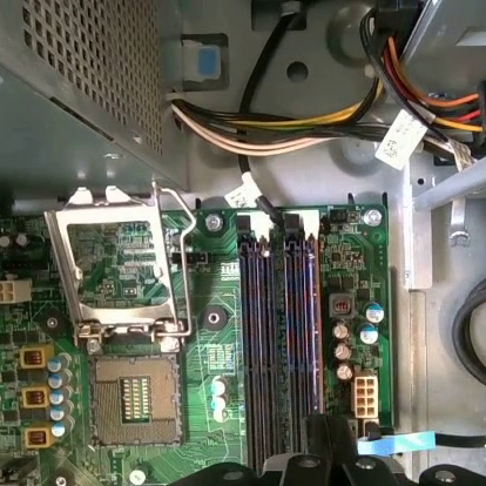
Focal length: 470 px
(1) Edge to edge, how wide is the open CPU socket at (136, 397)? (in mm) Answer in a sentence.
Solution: To grasp the open CPU socket at (136, 397), the gripper must open about 40 mm.
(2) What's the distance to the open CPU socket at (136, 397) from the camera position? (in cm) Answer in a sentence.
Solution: The open CPU socket at (136, 397) has a depth from the camera of 21.4 cm.
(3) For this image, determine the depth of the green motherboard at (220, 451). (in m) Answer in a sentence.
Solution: From the lens, the green motherboard at (220, 451) is about 0.217 m away.
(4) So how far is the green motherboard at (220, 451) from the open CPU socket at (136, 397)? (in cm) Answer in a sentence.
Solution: The estimated distance from the open CPU socket at (136, 397) to the green motherboard at (220, 451) is 4.6 cm.
